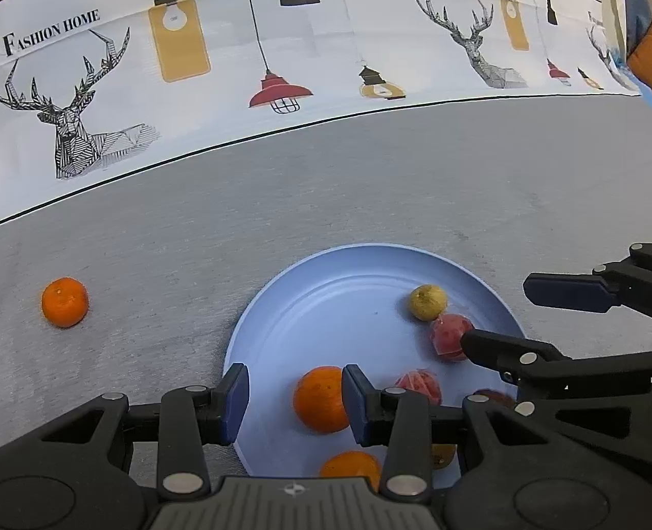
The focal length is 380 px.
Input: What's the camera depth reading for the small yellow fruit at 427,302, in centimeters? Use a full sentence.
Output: The distance between the lens and the small yellow fruit at 427,302 is 25.1 centimetres.
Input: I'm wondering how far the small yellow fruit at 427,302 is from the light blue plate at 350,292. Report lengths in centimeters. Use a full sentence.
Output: The small yellow fruit at 427,302 lies at a distance from the light blue plate at 350,292 of about 5.5 centimetres.
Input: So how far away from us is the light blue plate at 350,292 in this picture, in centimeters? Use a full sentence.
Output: In camera coordinates, the light blue plate at 350,292 has a depth of 26.8 centimetres.
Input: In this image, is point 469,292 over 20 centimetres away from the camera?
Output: yes
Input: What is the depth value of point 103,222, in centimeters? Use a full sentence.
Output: Along the camera's viewing axis, point 103,222 is 30.0 centimetres out.
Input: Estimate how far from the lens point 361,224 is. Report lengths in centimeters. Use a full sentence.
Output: The depth of point 361,224 is 31.8 centimetres.
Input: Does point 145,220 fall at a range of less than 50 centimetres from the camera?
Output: yes
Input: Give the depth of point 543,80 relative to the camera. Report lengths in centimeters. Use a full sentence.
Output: Point 543,80 sits 59.7 centimetres from the camera.
